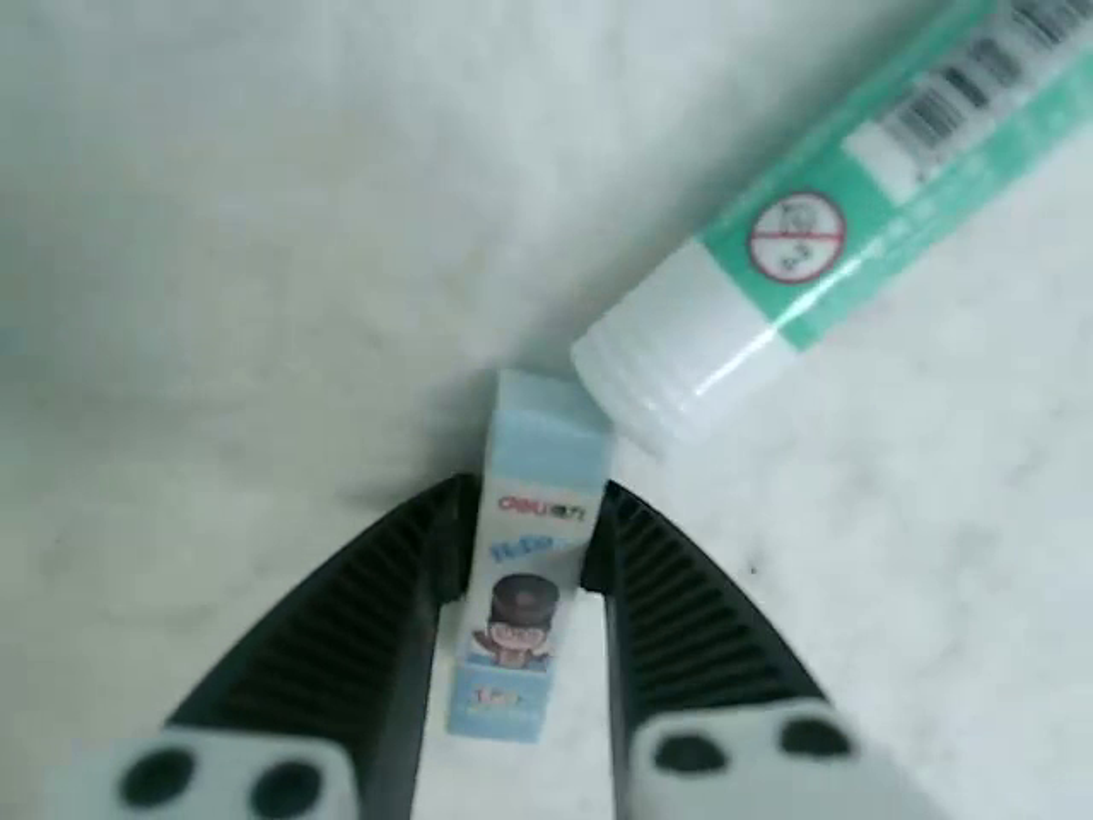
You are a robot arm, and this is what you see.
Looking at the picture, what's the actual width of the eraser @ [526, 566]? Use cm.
around 1.8 centimeters
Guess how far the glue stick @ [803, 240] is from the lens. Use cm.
around 11.2 centimeters
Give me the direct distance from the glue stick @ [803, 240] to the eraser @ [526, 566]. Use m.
around 0.068 meters
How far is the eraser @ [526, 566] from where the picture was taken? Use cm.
around 13.0 centimeters
